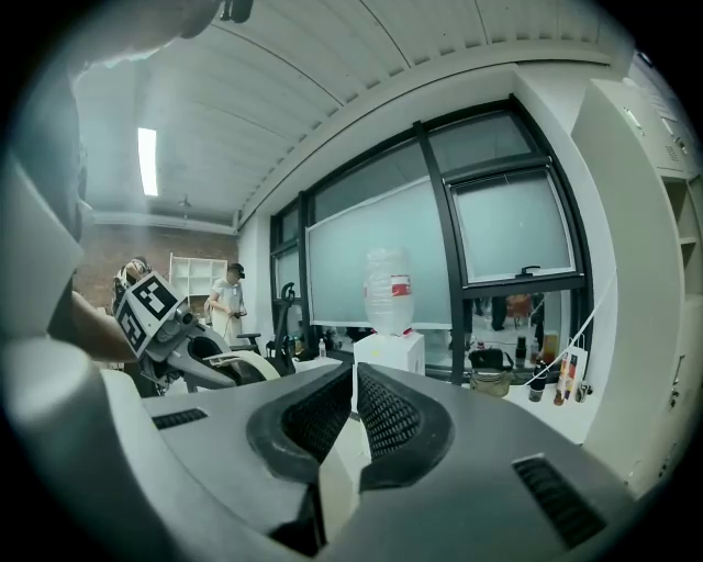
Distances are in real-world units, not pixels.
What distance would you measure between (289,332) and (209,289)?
5.535 ft

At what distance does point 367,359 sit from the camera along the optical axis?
0.789 metres

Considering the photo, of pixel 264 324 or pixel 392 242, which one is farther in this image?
pixel 264 324

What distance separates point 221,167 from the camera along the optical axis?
5.242 ft

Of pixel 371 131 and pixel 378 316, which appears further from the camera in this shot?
pixel 371 131

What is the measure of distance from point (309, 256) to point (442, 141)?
190.7cm

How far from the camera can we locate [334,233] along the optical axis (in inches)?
71.20

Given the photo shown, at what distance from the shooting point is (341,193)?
1810 millimetres

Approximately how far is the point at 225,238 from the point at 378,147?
3263 millimetres

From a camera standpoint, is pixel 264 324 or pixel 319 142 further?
pixel 264 324

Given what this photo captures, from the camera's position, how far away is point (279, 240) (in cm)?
264.5

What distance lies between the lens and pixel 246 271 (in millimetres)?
2648

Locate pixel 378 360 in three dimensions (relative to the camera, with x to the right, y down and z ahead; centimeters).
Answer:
(11.2, 37.1, 75.0)

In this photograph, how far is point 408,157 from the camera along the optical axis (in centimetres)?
130.5

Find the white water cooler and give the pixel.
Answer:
(388,349)

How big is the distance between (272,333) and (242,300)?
30.76 inches

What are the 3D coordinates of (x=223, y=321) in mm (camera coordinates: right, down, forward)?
(-1683, 482, 1771)

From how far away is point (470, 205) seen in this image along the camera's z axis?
1013mm
